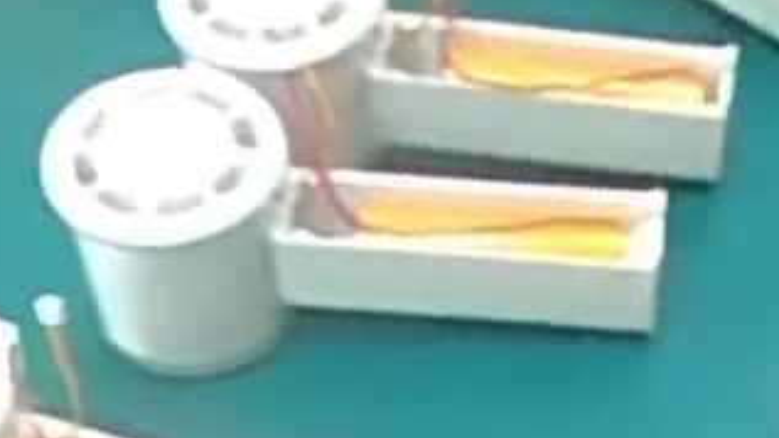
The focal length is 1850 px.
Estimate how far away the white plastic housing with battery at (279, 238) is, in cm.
48.6
